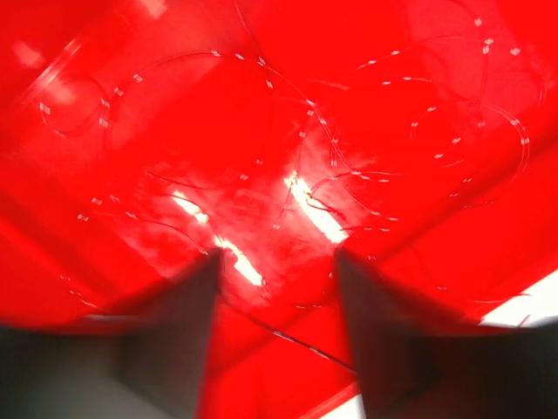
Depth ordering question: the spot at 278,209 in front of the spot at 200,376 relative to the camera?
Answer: no
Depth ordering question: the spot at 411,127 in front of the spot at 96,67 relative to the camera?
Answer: no
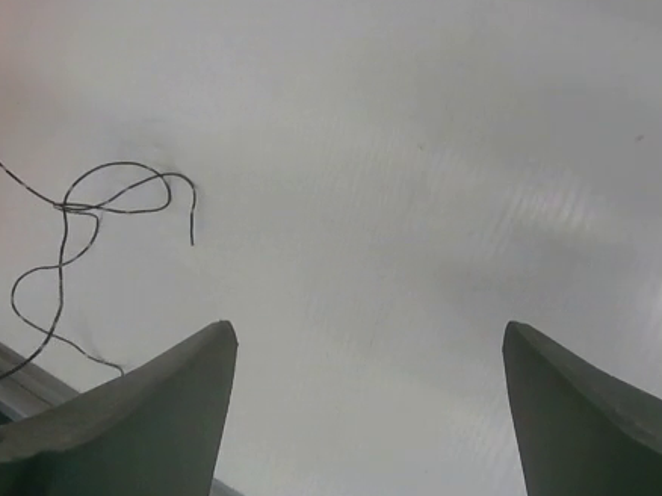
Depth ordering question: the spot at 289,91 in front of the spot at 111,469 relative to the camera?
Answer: no
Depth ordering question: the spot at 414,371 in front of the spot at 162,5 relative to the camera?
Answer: yes
